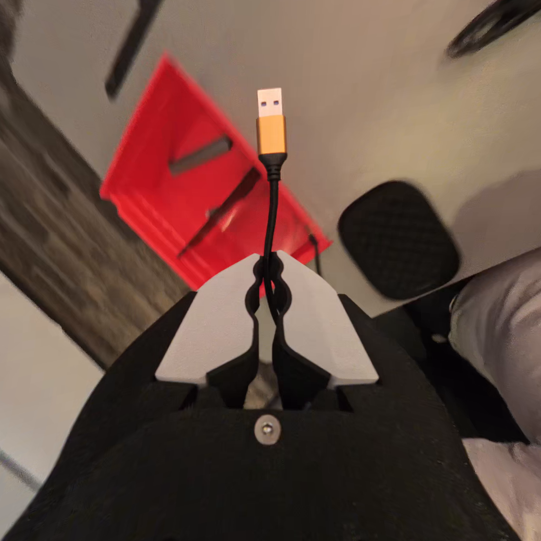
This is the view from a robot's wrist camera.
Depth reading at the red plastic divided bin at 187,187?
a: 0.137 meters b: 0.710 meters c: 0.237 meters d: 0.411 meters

d

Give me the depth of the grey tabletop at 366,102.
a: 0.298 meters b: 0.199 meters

a

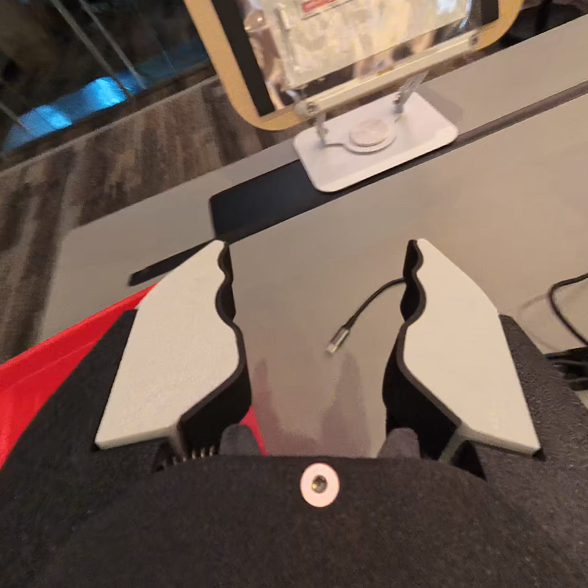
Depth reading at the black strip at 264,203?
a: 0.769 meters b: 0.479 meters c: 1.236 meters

b

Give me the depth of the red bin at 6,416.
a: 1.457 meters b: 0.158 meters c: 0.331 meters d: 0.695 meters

c

